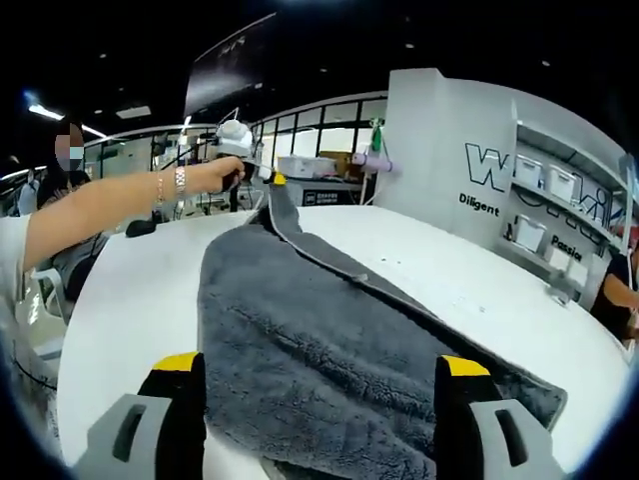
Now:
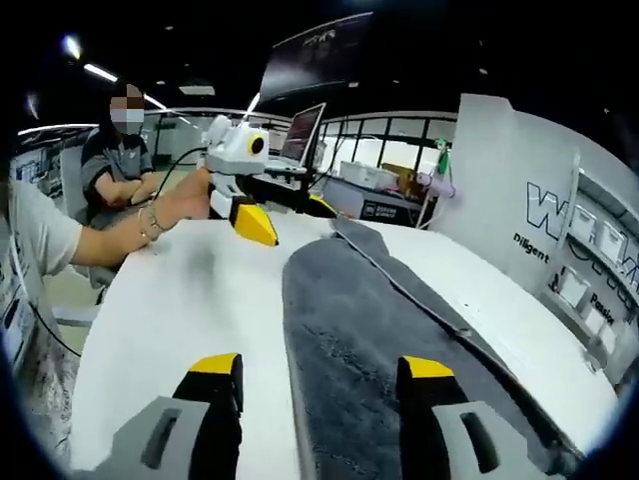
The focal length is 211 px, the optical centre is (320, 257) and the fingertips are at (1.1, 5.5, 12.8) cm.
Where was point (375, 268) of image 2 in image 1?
[284, 242]
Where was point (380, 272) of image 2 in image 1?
[288, 245]
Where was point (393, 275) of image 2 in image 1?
[302, 245]
